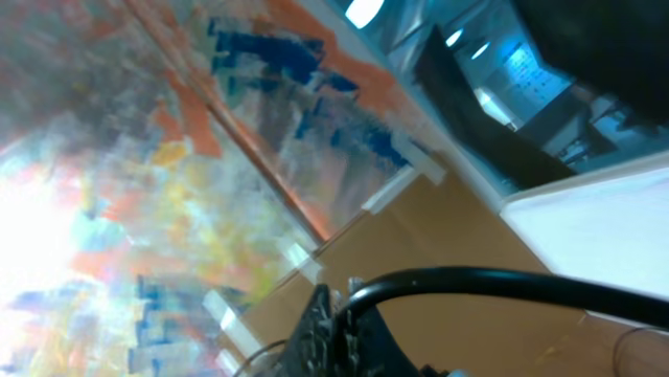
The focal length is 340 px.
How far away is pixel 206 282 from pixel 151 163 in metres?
0.39

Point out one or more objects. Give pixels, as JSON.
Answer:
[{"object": "black cable", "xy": [470, 282]}]

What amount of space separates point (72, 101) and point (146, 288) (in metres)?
0.62

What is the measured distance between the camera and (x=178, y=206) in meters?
0.99

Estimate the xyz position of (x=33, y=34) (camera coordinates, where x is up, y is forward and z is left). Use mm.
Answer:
(480, 1059, 936)

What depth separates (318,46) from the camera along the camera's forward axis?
1096mm

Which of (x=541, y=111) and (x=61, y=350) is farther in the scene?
(x=61, y=350)

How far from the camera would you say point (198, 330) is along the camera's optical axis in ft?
3.02

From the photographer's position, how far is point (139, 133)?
102.6cm

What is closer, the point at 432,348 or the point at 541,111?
the point at 541,111

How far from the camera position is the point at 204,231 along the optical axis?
972 millimetres

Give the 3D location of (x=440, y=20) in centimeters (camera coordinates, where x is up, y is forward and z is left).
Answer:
(41.5, 84.3, -27.3)

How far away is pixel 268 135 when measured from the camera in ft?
3.39

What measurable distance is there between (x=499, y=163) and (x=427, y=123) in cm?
24.0

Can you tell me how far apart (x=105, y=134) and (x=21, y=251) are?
1.296 feet

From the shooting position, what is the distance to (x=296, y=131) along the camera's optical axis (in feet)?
3.41

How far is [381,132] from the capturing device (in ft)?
3.40

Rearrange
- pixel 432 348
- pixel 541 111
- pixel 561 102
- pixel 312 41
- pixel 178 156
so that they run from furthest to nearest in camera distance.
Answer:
pixel 312 41
pixel 178 156
pixel 432 348
pixel 541 111
pixel 561 102
